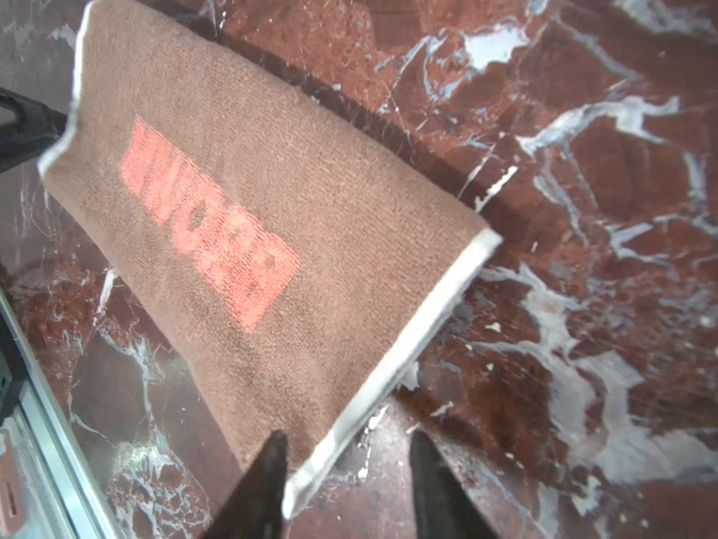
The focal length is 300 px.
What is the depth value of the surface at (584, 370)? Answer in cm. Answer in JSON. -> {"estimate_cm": 10.5}
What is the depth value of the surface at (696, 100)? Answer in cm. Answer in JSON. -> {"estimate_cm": 9.6}
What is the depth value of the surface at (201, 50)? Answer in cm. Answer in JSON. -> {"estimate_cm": 14.4}
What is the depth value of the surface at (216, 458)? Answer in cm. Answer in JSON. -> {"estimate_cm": 16.8}
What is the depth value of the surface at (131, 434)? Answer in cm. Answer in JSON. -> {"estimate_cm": 19.9}
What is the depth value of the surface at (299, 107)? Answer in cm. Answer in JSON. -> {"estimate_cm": 12.2}
